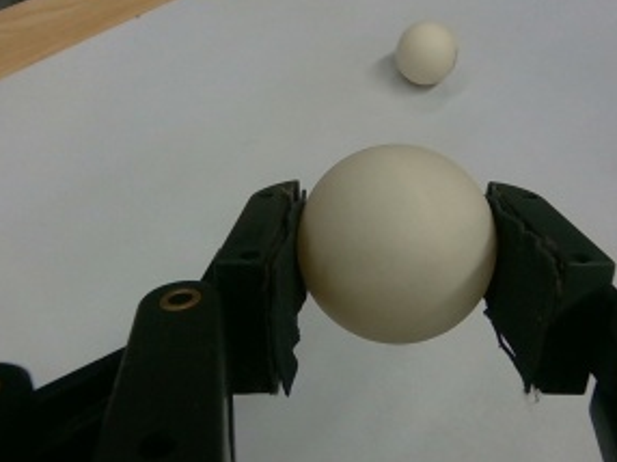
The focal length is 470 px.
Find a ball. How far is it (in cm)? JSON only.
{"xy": [428, 46], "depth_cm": 29.2}
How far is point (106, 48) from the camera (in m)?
0.32
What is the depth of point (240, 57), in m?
0.32
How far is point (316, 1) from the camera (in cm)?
35.9
